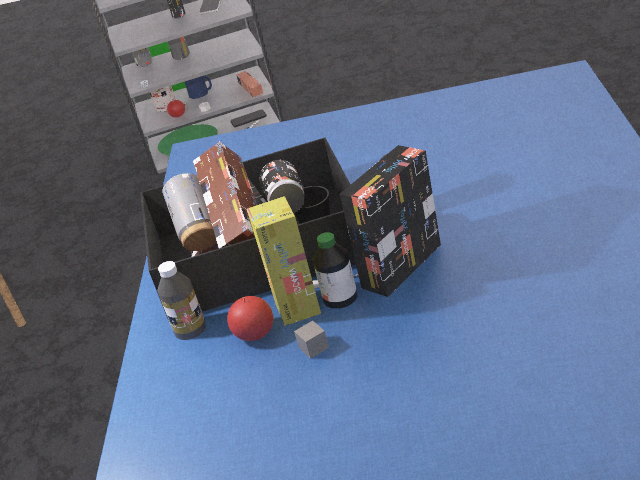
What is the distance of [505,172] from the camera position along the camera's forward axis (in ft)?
6.02

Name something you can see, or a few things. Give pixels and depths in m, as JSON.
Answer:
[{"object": "jar", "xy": [189, 212], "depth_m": 1.662}]

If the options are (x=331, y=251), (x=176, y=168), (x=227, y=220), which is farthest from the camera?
(x=176, y=168)

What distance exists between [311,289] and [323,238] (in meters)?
0.09

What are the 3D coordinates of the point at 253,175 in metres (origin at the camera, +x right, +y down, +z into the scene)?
(-0.139, -0.135, 1.872)

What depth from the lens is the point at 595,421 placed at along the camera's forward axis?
125.7 centimetres

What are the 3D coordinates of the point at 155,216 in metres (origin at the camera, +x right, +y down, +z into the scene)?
(-0.345, -0.049, 1.871)

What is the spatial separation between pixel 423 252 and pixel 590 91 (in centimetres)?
69.2

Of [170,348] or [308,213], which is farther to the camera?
[308,213]

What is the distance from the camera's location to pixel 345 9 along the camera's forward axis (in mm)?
4540

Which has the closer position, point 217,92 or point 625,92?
point 625,92

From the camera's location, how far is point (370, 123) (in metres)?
2.14

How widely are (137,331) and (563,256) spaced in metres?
0.78

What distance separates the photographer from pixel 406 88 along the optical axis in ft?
11.97

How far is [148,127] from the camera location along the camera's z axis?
3425 millimetres

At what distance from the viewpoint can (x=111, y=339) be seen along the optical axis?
2.67m

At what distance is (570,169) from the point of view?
1.79 m

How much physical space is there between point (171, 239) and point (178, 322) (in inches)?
13.69
